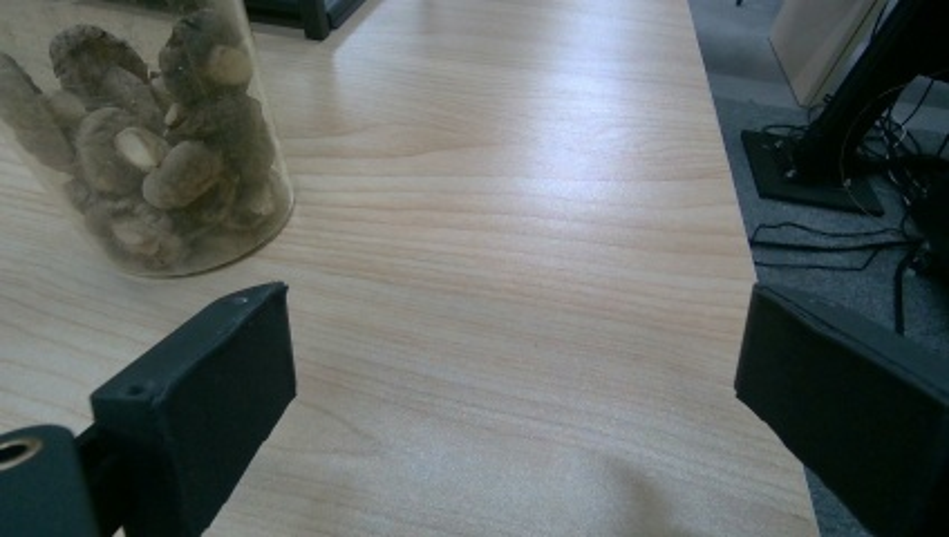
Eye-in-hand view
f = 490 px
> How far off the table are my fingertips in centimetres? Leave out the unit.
3.0
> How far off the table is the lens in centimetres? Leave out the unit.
11.9
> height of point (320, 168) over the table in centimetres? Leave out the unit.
0.0
